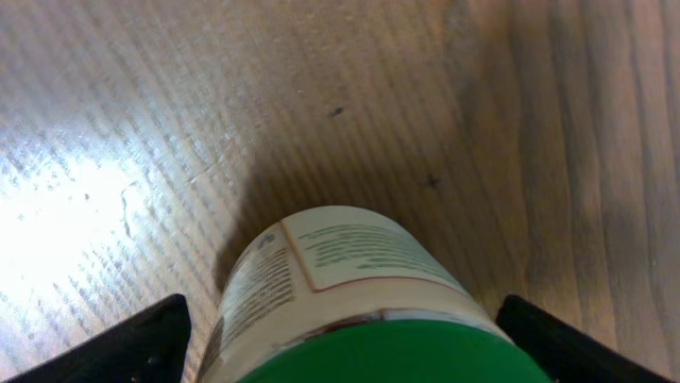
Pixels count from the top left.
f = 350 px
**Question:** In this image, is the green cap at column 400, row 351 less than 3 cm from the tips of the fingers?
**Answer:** No

